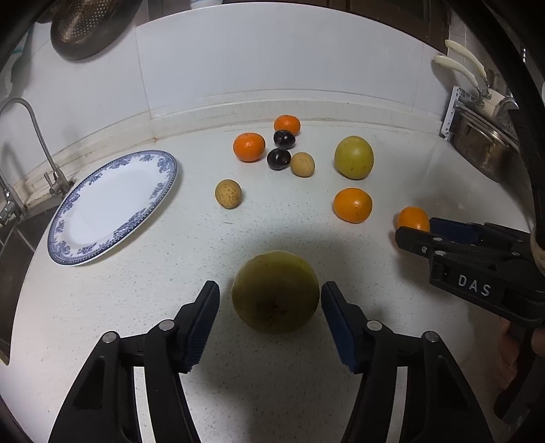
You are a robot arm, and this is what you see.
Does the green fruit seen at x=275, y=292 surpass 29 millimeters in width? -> Yes
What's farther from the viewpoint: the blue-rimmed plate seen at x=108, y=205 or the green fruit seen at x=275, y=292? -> The blue-rimmed plate
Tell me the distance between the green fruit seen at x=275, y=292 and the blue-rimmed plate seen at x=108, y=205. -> Approx. 9.7 inches
